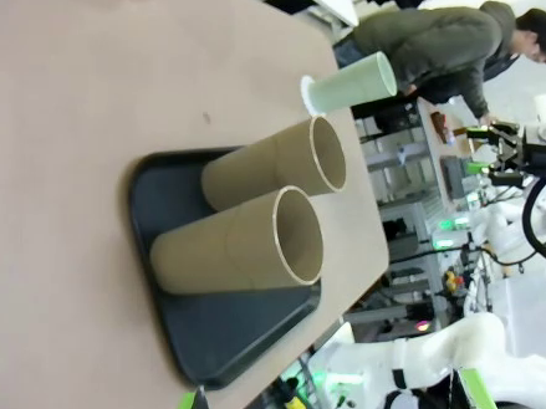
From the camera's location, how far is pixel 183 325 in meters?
0.42

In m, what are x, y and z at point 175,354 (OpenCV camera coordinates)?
(-0.093, 0.141, 0.403)

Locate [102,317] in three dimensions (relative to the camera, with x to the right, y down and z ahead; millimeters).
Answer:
(-148, 96, 364)

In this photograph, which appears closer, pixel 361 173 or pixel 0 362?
pixel 0 362

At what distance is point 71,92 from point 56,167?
7.8 cm

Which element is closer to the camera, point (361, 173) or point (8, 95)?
point (8, 95)

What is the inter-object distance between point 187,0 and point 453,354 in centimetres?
76.2

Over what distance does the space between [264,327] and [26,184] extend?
1.055ft

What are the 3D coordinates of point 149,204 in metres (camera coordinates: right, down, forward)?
(-0.120, -0.001, 0.431)

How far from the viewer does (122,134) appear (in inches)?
16.91

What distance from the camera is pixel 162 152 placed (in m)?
0.45

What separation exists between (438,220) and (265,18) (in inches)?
77.01

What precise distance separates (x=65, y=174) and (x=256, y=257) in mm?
184

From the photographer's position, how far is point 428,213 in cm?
243.7

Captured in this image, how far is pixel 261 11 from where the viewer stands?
754mm

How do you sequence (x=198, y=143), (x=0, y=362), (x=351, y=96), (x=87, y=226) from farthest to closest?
(x=351, y=96), (x=198, y=143), (x=87, y=226), (x=0, y=362)

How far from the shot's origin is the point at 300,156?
41.3 centimetres

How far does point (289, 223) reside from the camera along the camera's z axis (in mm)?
386

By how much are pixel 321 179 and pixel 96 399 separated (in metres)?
0.28

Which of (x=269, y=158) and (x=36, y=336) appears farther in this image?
(x=269, y=158)

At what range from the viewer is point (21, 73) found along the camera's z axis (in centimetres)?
34.4

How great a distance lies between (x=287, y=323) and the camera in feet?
1.87

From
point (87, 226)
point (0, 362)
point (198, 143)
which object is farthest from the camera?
point (198, 143)
